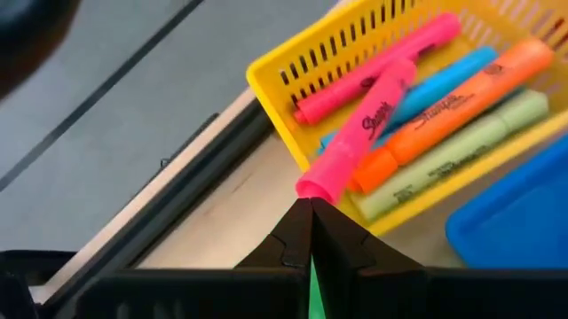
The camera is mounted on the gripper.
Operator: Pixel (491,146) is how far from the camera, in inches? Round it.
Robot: 6 inches.
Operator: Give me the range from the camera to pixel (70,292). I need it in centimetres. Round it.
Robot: 19 centimetres.
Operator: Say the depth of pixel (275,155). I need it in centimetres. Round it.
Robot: 20 centimetres.
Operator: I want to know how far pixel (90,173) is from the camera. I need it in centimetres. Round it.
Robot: 135 centimetres.
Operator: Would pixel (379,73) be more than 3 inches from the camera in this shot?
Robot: Yes.
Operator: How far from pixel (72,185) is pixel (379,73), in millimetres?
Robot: 1608 millimetres.
